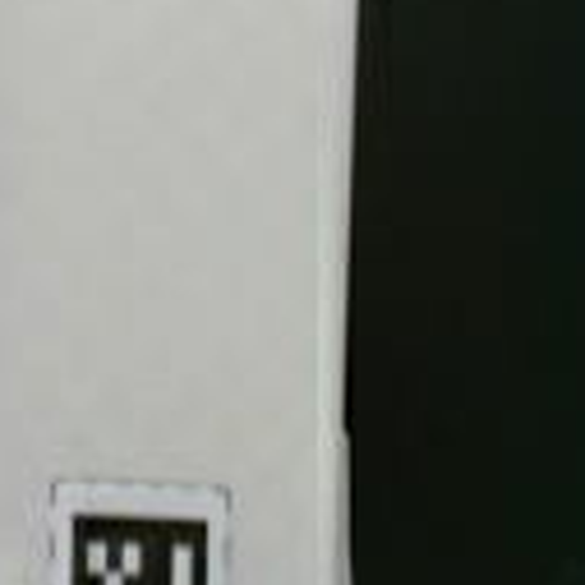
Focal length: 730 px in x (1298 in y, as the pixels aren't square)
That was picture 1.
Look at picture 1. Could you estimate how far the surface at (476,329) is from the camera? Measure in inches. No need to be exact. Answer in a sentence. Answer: The surface at (476,329) sits about 11 in away.
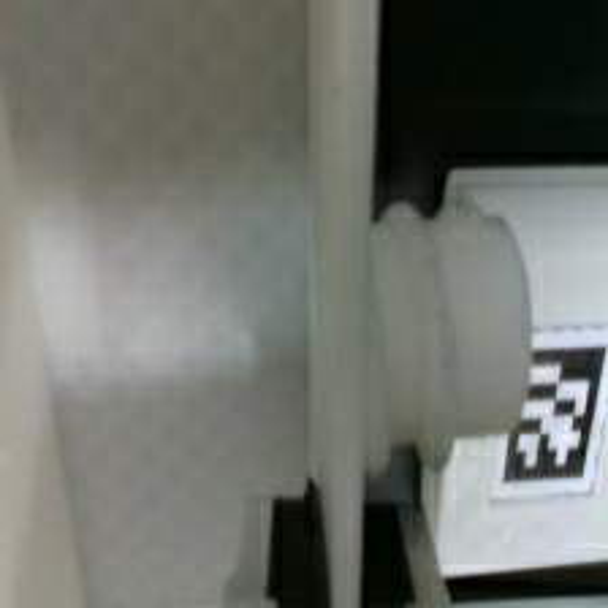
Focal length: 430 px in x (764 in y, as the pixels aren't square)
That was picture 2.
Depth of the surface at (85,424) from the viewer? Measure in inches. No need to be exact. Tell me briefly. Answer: Roughly 4 in from the viewpoint.
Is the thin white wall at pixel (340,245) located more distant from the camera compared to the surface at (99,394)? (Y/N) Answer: N
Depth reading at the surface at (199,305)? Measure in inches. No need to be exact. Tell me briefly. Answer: 4 in or so.
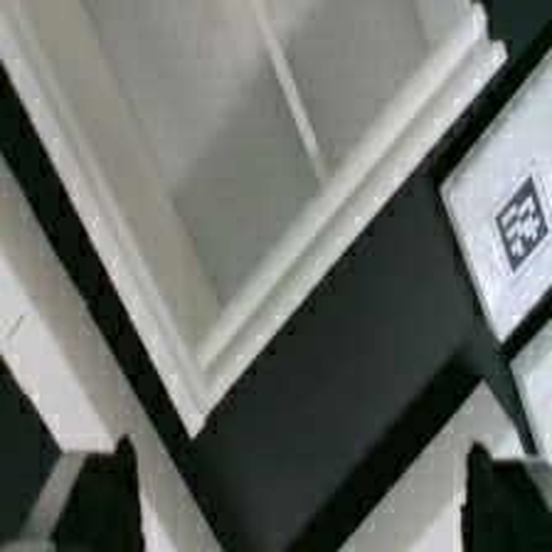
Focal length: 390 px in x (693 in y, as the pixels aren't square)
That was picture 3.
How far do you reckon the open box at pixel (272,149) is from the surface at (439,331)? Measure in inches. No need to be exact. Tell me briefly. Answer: Approximately 4 in.
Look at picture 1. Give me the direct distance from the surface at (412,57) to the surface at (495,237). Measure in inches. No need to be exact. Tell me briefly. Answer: About 2 in.
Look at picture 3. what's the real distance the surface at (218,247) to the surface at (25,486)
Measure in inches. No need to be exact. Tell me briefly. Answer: Roughly 5 in in a straight line.
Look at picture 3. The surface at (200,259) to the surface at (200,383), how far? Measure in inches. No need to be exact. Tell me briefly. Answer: Best guess: 2 in.
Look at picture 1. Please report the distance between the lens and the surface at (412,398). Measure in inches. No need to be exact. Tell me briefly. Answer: Depth: 11 in.
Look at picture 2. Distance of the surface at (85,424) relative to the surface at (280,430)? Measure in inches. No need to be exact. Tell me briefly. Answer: 2 in
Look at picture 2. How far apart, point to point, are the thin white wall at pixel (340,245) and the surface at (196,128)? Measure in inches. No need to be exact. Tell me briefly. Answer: ~2 in
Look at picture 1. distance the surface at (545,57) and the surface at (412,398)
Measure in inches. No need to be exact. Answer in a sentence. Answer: They're about 3 in apart.
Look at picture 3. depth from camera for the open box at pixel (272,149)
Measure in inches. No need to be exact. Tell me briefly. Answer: Estimated at 7 in.
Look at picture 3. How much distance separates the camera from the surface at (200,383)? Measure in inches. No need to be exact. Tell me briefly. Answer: Roughly 6 in.
